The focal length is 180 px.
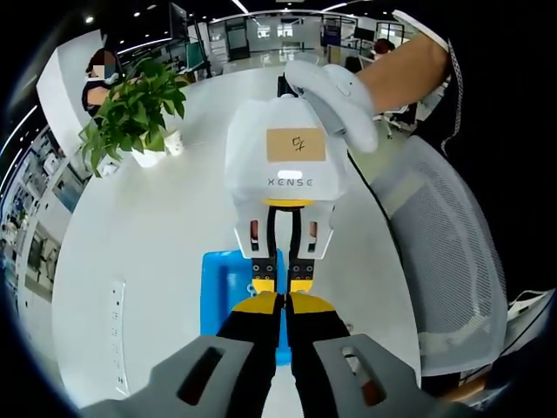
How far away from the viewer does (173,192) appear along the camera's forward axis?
16.18 inches

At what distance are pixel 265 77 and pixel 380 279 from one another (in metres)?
1.239

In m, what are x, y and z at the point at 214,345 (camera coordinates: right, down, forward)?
(-0.024, 0.049, 0.050)

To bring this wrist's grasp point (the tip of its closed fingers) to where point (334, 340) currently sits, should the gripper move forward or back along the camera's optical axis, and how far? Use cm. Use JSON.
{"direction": "back", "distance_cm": 6.2}

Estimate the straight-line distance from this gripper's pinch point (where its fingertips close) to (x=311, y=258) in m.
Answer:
0.049

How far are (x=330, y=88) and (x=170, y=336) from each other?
1.260 feet

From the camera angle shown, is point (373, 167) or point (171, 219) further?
point (373, 167)

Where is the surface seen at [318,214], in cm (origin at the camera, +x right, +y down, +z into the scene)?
(3.0, 0.4, 14.9)

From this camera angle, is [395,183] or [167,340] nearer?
[167,340]

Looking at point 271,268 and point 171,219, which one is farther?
point 171,219

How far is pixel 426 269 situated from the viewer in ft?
0.806

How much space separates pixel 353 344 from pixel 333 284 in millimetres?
240

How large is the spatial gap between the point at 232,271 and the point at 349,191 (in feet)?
0.934

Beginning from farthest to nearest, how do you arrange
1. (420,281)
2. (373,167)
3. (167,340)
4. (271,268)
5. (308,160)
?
(373,167) → (420,281) → (167,340) → (271,268) → (308,160)

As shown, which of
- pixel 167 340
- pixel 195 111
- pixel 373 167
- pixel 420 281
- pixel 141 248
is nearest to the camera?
pixel 167 340

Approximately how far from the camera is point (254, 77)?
1019 millimetres

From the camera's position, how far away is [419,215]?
0.293 meters

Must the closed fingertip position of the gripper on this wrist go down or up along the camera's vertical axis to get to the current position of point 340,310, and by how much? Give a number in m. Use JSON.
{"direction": "down", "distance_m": 0.098}

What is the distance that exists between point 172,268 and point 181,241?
6.0cm

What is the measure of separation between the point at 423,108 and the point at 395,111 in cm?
137.9

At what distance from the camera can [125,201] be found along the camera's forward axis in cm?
41.3

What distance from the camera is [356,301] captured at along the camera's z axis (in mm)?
250

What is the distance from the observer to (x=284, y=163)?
0.252 feet

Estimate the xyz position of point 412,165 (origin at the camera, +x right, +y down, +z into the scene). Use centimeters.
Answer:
(26.2, -8.9, 29.5)

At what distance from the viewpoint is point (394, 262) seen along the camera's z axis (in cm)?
27.9

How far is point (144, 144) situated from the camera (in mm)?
384

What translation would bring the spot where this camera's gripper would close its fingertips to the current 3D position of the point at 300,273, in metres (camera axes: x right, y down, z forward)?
(0.013, -0.001, 0.042)
